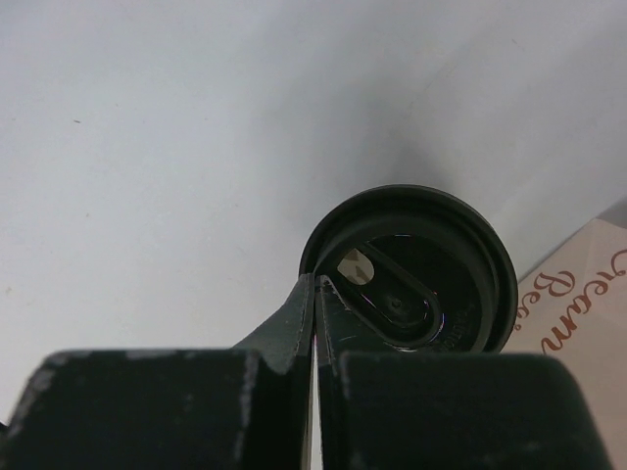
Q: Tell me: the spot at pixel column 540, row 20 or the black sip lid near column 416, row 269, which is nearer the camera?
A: black sip lid near column 416, row 269
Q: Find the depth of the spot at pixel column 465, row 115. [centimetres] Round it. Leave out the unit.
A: 23
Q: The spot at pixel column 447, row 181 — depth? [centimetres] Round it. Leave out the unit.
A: 24
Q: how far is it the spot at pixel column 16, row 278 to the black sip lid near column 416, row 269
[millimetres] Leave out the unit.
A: 251
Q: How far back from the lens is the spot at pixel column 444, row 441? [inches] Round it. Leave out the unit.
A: 1
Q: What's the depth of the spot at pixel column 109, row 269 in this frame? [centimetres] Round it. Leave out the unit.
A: 25
